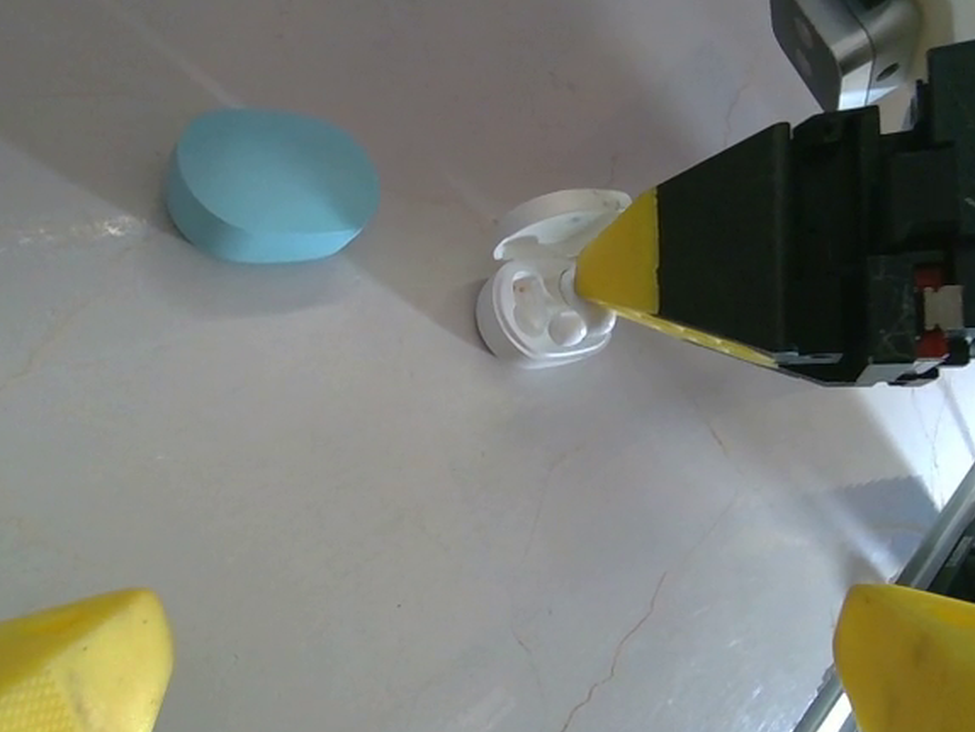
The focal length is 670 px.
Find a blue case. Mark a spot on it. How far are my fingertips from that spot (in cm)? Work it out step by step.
Where the fingertips would meet: at (501, 621), depth ≈ 9.4 cm
Blue case: at (270, 184), depth ≈ 18.4 cm
Ahead = object depth - fingertip depth = 18.4 - 9.4 = 9.0 cm
Right of the fingertips ≈ -6.2 cm
Down from the fingertips ≈ -8.7 cm
Straight-line distance = sqrt(ahead^2 + right^2 + down^2) = sqrt(9.0^2 + (-6.2)^2 + (-8.7)^2) = 14.0 cm
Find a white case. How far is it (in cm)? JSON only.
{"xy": [544, 304], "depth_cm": 24.4}
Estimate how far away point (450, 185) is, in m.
0.261
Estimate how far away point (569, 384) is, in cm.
26.4
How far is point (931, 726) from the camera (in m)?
0.075
